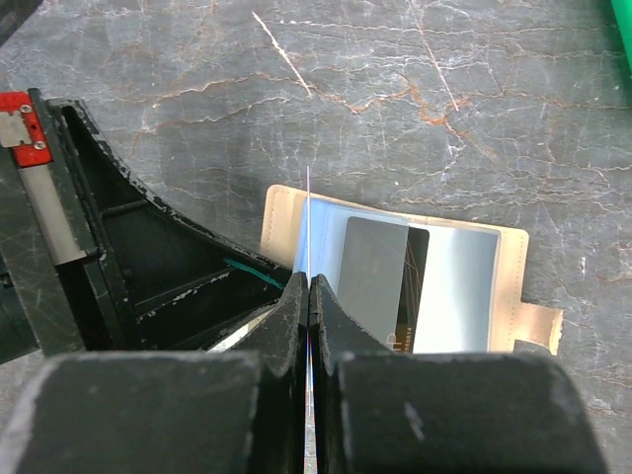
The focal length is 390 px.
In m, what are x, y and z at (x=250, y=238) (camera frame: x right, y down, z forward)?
(-0.040, 0.000, 0.241)

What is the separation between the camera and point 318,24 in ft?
0.80

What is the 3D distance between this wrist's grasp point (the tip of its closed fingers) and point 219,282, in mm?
41

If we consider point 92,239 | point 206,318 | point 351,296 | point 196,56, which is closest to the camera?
point 92,239

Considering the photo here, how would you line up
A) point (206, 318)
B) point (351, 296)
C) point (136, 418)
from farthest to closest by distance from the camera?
1. point (351, 296)
2. point (206, 318)
3. point (136, 418)

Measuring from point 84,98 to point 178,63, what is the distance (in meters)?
0.07

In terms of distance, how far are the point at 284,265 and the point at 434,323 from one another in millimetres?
96

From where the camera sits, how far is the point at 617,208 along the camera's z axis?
8.70 inches

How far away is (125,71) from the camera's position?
25.4 cm

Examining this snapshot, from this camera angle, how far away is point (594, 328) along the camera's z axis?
0.22 meters

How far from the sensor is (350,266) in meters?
0.21

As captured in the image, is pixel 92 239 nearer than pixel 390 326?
Yes

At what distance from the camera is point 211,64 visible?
248 mm

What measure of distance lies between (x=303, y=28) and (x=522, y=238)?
0.610 ft

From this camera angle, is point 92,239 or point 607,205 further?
point 607,205

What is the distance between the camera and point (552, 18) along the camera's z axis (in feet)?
0.75

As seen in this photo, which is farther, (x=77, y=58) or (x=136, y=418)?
(x=77, y=58)

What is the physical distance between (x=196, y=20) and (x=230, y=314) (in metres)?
0.20

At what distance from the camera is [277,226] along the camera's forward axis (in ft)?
0.62

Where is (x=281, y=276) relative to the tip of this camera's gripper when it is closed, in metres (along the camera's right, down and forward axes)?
(-0.013, 0.001, 0.034)

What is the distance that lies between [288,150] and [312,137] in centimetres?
1.7

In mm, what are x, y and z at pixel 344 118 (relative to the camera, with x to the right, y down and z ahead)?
(18, -74, 238)

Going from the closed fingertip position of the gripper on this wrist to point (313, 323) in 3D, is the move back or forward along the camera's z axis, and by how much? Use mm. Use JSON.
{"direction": "back", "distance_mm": 52}

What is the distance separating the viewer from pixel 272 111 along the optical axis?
243 mm

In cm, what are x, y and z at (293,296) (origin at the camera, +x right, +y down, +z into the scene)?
(-0.6, 1.8, 12.0)

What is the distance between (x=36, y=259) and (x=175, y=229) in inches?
2.03

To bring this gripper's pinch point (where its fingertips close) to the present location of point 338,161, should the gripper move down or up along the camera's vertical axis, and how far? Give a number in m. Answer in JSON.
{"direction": "up", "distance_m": 0.065}
